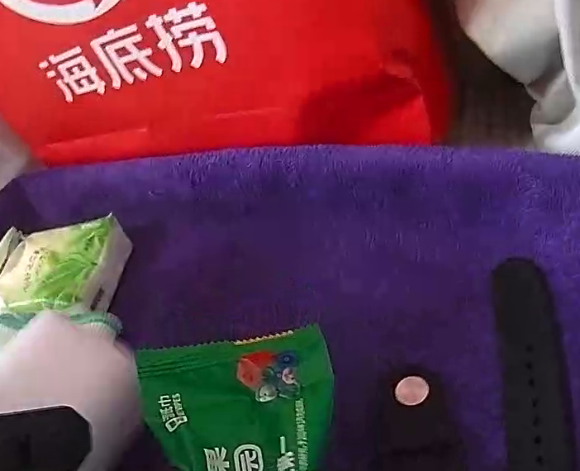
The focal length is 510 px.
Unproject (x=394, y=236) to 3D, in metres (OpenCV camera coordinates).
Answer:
(0.040, 0.000, 0.195)

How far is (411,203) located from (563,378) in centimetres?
8.4

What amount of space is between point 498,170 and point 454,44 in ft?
0.224

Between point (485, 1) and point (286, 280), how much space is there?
5.37 inches

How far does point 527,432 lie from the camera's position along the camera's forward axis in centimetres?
13.4

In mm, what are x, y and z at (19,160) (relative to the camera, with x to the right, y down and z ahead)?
(-171, -56, 295)

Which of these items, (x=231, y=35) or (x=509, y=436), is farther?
(x=231, y=35)

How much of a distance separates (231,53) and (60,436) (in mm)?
145

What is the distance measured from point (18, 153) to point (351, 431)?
26.8 centimetres

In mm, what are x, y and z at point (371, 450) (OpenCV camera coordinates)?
(26, 65, 145)

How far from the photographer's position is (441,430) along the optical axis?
0.140 metres

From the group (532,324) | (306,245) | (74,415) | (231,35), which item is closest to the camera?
(74,415)

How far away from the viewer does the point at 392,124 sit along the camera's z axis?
19.4cm

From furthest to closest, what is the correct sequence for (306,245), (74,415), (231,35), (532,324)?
(306,245), (231,35), (532,324), (74,415)

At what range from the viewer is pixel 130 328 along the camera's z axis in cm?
21.0

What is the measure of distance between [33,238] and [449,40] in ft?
0.724

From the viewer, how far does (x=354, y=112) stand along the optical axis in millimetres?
192

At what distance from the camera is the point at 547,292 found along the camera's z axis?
0.162m

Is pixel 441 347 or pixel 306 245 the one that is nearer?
pixel 441 347

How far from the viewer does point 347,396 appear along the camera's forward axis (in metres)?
0.161

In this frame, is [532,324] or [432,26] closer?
[532,324]

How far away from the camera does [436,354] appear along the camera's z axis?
0.162 metres

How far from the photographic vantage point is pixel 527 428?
0.441 feet
